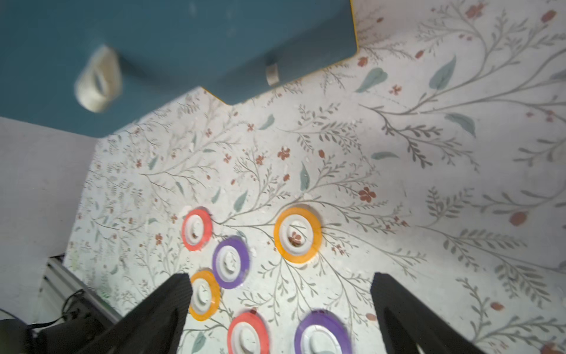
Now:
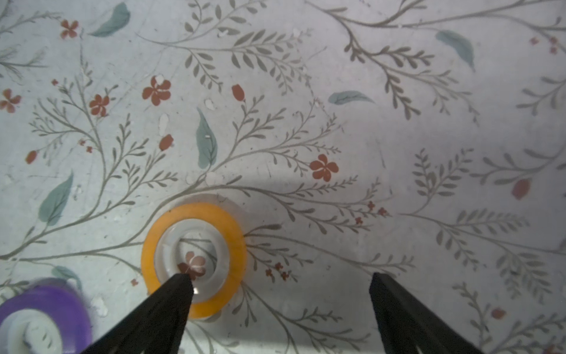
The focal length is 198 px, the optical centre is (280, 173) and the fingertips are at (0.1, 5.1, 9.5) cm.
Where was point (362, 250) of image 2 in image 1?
[390, 245]
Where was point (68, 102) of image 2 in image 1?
[247, 158]
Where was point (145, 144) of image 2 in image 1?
[277, 178]
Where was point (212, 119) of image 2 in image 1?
[308, 167]
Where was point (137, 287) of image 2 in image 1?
[269, 245]
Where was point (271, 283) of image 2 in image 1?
[334, 255]
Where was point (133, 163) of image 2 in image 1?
[271, 186]
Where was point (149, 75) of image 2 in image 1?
[281, 146]
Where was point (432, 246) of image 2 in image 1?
[440, 249]
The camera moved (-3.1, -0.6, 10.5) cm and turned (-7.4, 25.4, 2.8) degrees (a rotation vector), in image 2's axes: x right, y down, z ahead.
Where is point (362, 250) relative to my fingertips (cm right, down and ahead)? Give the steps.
In image 1: (390, 245)
Lens distortion: small
Corrected for the turn = (390, 245) rotated by (7.4, -25.4, -2.8) degrees = (293, 207)
Disparity in x = 293 − 362 = -69 px
Pixels from centre = 293 − 280 = 13 px
Depth = (focal length × move right − pixels from centre × move ahead) / disparity = (198 × (-3.1) − 13 × 10.5) / (-69) = (-613.8 − 136.5) / (-69) = -750.3 / (-69) = 10.9 cm
Right of the camera ≈ 4.5 cm
Down from the camera ≈ 4.0 cm
Offset = (right, down, depth) − fingertips = (4.5, 4.0, 10.9) − (0.1, 5.1, 9.5) = (4.4, -1.1, 1.4) cm
If I closed now, would that point be between the fingertips? no
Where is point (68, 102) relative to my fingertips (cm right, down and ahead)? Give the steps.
In image 1: (247, 158)
Lens distortion: small
Corrected for the turn = (247, 158) rotated by (7.4, -25.4, -2.8) degrees = (138, 130)
Disparity in x = 138 − 68 = 70 px
Pixels from centre = 138 − 280 = -142 px
Depth = (focal length × move right − pixels from centre × move ahead) / disparity = (198 × (-3.1) − (-142) × 10.5) / 70 = (-613.8 − (-1491)) / 70 = 877.2 / 70 = 12.5 cm
Right of the camera ≈ -13.5 cm
Down from the camera ≈ -4.2 cm
Offset = (right, down, depth) − fingertips = (-13.5, -4.2, 12.5) − (0.1, 5.1, 9.5) = (-13.6, -9.3, 3.0) cm
If I closed now, would that point be between the fingertips? no
